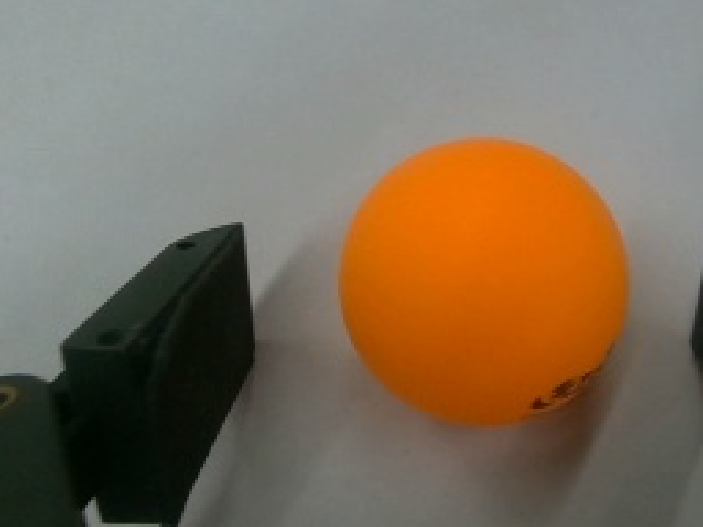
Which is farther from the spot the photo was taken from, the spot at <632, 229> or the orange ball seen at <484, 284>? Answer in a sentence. That would be the spot at <632, 229>.
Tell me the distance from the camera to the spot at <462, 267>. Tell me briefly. 6.8cm from the camera.
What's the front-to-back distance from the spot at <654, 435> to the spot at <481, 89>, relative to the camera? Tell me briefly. 3.4cm.
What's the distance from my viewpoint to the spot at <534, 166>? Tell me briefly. About 7.2cm.
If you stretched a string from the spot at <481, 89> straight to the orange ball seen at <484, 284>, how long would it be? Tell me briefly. 7.2cm
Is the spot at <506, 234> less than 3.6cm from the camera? nope
